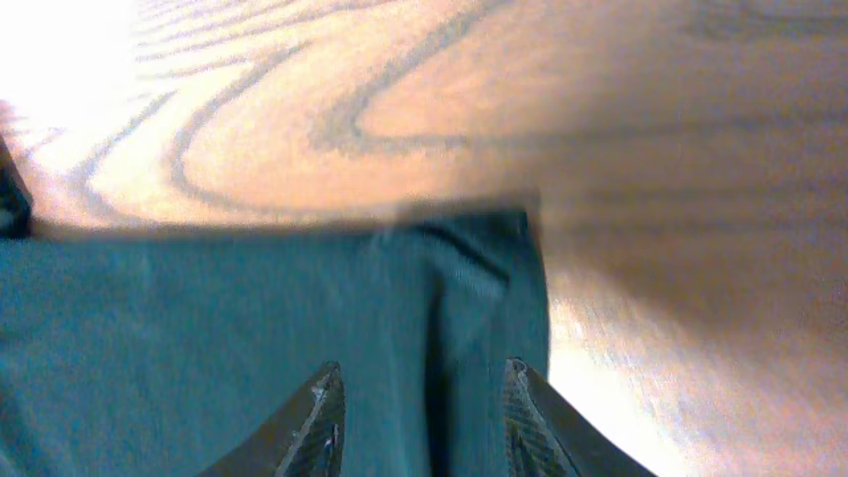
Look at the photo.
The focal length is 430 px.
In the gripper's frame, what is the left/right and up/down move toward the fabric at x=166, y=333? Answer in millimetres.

The gripper should go 131 mm to the left and 65 mm down.

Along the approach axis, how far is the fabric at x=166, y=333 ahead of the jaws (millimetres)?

Close to 107 mm.

